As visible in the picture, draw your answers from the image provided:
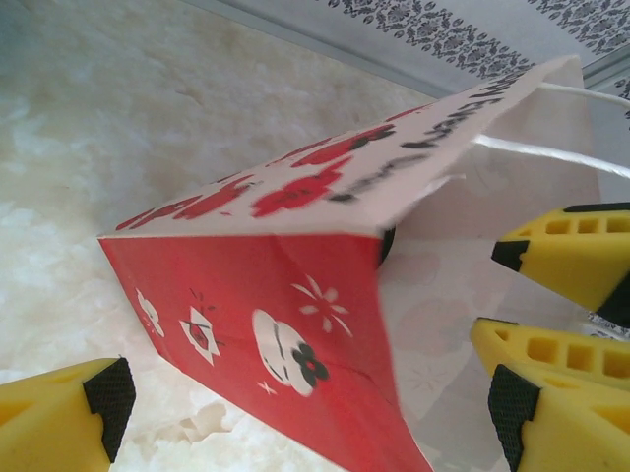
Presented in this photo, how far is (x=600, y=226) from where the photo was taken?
0.580 feet

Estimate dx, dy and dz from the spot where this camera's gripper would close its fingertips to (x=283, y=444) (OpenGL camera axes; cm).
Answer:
(-2.4, -15.7, -26.4)

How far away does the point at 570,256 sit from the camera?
7.09 inches

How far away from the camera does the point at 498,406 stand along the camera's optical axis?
92mm

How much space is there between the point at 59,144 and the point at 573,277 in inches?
14.56

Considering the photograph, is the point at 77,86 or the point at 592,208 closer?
the point at 592,208

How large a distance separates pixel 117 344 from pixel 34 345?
54 millimetres

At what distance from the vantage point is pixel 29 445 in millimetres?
62

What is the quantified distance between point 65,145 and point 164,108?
0.097m

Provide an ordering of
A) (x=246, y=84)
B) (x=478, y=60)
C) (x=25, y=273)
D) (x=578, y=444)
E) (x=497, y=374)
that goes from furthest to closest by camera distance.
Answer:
(x=478, y=60) > (x=246, y=84) > (x=25, y=273) > (x=497, y=374) > (x=578, y=444)

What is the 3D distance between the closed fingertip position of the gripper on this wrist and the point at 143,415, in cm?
26.6

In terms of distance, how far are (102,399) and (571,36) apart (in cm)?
76.4

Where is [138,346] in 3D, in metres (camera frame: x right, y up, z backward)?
(-0.137, -0.087, -0.311)

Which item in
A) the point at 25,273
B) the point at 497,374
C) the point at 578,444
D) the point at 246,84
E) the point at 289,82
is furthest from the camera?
the point at 289,82

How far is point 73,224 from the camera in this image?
30.6cm

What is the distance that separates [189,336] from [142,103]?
249 mm

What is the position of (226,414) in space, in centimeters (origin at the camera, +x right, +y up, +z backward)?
(-7.1, -15.3, -33.5)

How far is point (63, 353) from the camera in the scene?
28.2 cm

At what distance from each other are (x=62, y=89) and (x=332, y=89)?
0.311m

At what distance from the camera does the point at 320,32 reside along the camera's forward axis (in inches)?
20.68

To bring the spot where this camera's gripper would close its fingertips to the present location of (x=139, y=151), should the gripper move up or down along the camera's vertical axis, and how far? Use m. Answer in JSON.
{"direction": "up", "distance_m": 0.113}

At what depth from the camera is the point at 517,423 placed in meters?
0.084

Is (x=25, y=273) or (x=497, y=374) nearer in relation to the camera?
(x=497, y=374)

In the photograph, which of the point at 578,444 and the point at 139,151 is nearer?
the point at 578,444

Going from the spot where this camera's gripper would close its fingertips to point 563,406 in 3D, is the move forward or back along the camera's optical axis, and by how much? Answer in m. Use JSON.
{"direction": "back", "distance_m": 0.024}

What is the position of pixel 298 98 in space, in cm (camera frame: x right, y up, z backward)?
(-1.2, 17.2, -47.2)

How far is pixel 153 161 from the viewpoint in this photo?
35.4 centimetres
